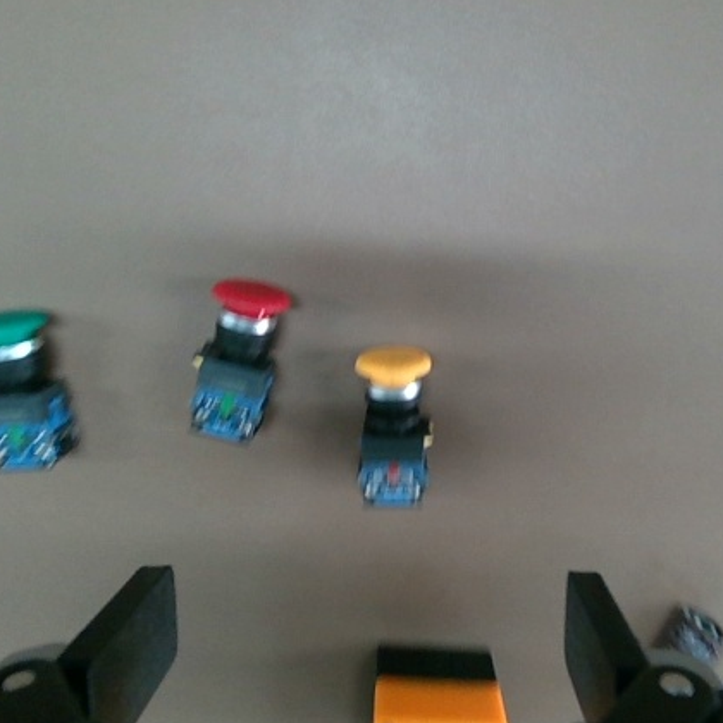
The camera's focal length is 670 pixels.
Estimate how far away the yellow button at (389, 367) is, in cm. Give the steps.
Real span ~ 3.8 cm
Edge pixels: (355, 367), (431, 367)
Span in pixels = 431 - 355 = 76 px
Distance from the camera = focal length * real span / span in pixels = 670 * 3.8 / 76 = 33.5 cm
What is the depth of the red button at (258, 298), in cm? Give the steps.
Real span ~ 3.6 cm
Edge pixels: (217, 298), (290, 298)
Span in pixels = 290 - 217 = 73 px
Distance from the camera = focal length * real span / span in pixels = 670 * 3.6 / 73 = 33.0 cm
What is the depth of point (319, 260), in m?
0.347
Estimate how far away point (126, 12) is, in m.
0.314
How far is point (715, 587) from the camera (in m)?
0.406
